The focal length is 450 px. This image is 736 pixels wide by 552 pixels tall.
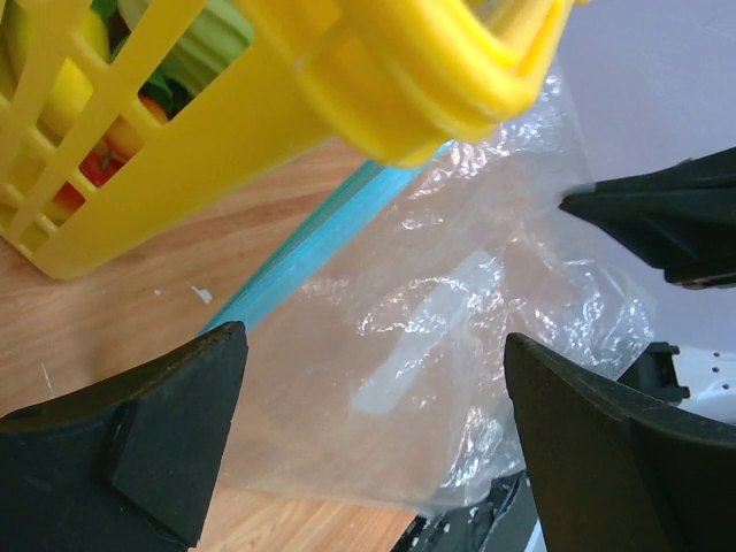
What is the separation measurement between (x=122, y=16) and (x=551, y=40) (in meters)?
0.170

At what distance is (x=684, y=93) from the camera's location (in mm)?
643

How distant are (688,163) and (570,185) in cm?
5.4

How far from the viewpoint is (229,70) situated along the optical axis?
83 mm

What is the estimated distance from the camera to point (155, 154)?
0.112 m

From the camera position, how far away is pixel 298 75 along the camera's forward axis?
0.064m

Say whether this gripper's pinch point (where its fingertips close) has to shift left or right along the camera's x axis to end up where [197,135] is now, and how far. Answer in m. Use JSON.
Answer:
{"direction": "left", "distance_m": 0.039}

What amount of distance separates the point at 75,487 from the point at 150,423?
0.071 ft

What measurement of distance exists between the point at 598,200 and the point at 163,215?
205mm

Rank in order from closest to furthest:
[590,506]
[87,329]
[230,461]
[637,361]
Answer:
[590,506] → [87,329] → [230,461] → [637,361]

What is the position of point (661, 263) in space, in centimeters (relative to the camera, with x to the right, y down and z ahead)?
(16.7, -0.9, 25.9)

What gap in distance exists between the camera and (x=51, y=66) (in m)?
0.106

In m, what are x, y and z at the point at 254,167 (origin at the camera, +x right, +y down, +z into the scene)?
(-0.027, -0.025, 0.101)

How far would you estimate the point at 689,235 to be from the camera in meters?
0.236

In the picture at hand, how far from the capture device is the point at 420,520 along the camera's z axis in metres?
0.362

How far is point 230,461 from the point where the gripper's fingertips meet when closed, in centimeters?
16.8

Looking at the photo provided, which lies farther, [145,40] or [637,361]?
[637,361]

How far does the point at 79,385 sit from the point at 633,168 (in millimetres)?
771

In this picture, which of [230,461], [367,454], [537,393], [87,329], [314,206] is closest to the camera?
[537,393]

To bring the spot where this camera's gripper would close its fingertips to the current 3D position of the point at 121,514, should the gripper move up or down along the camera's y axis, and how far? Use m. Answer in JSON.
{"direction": "down", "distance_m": 0.023}

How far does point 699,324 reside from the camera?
0.727 metres

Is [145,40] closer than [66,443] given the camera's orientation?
No

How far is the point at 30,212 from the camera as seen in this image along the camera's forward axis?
0.552 ft

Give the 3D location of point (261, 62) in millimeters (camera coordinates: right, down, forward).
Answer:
(-20, -38, 77)

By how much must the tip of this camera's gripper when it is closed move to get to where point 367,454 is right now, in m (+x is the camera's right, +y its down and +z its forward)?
(-0.005, 0.112, 0.187)

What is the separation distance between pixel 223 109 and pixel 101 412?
0.199 feet

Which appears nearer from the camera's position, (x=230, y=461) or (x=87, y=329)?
(x=87, y=329)
